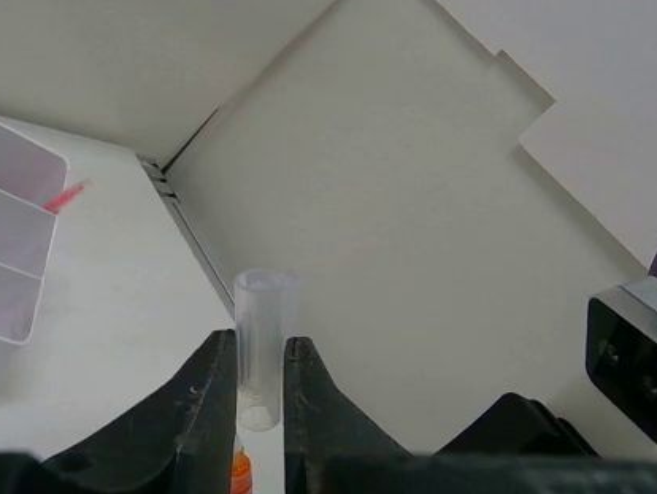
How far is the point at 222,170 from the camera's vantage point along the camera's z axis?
0.93 m

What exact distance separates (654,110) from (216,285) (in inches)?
22.07

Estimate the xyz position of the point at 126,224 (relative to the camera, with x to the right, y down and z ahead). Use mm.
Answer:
(-248, -27, 745)

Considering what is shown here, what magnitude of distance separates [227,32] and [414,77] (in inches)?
9.68

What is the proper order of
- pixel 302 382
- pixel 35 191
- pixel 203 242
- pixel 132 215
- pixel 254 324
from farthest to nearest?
pixel 203 242
pixel 132 215
pixel 35 191
pixel 254 324
pixel 302 382

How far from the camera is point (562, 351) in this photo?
74.1 centimetres

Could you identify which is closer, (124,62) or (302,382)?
(302,382)

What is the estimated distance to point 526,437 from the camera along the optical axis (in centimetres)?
20.9

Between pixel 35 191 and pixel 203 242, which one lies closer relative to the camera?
pixel 35 191

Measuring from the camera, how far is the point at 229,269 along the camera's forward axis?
0.92 meters

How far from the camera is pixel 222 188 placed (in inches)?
36.74

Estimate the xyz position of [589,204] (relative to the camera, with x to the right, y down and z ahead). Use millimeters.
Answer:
(291, -47, 720)

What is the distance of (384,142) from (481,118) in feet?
0.41

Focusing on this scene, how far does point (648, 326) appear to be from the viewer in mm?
195

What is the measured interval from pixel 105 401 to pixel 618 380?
453 mm

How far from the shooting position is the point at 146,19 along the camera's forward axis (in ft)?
2.29

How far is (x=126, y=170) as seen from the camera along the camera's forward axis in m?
0.83

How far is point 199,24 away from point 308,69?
0.18m

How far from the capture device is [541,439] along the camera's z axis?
0.21 meters

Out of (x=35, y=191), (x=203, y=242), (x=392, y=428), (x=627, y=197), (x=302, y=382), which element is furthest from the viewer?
(x=203, y=242)

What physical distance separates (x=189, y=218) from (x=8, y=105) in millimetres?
310

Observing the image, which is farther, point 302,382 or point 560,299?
point 560,299

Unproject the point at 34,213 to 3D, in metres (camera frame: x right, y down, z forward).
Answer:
(-0.221, -0.025, 0.451)
